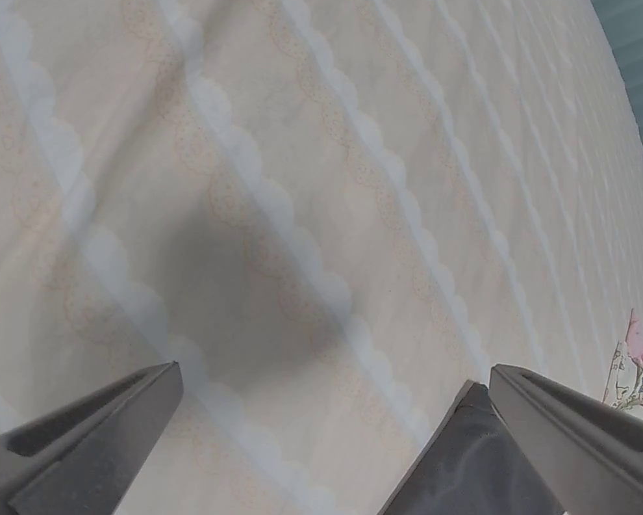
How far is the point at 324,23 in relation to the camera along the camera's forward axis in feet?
0.57

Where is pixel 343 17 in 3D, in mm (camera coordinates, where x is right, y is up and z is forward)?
(14, 149, 179)

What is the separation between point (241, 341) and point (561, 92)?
50.0 centimetres

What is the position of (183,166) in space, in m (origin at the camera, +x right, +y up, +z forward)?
(-0.060, 0.038, 0.137)

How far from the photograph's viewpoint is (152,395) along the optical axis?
0.267 ft

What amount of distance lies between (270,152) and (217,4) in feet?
0.27

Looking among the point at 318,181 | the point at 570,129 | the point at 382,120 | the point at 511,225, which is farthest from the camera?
the point at 570,129

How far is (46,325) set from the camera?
0.359 ft

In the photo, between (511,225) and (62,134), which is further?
(511,225)

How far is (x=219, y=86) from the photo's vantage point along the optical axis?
0.469 ft

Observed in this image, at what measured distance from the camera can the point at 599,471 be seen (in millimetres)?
47

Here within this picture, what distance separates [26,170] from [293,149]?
120mm

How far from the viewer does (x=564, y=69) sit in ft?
1.26

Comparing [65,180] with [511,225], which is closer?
[65,180]

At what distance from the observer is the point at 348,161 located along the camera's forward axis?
0.18 meters

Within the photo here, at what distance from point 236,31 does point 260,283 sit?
0.13 meters

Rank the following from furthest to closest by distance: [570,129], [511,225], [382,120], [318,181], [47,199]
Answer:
[570,129] → [511,225] → [382,120] → [318,181] → [47,199]

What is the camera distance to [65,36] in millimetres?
104

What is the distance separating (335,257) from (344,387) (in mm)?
71

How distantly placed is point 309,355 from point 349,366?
27mm

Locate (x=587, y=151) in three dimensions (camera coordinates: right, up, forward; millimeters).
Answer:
(406, 150, 412)

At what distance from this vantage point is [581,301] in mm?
376

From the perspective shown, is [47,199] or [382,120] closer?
[47,199]
